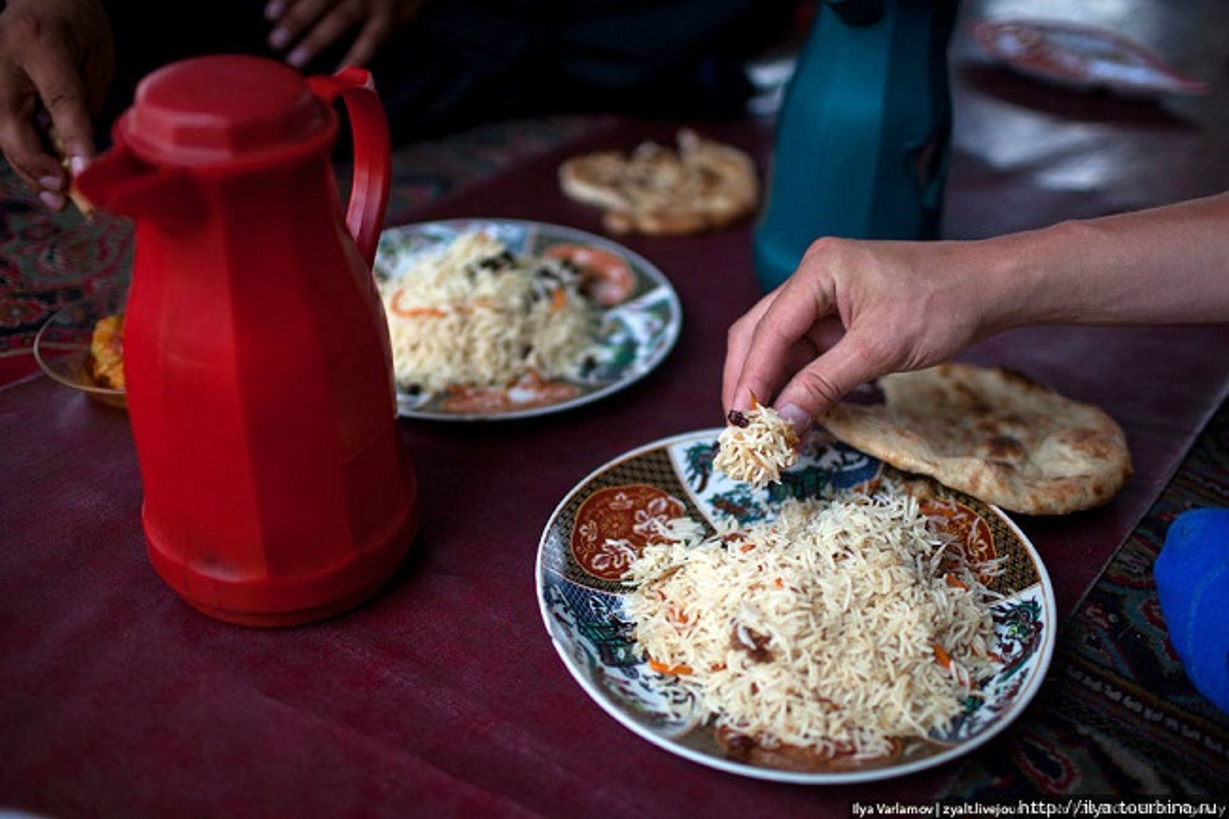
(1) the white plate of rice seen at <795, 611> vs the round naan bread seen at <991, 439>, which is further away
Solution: round naan bread
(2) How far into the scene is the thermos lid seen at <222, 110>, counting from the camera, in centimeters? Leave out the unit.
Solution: 64
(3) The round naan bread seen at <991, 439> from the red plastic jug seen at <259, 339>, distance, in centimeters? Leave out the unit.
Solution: 43
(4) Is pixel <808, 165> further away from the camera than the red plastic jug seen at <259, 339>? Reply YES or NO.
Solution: YES
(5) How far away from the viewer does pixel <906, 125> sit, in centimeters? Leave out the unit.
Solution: 97
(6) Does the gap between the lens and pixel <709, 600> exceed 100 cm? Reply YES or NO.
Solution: NO
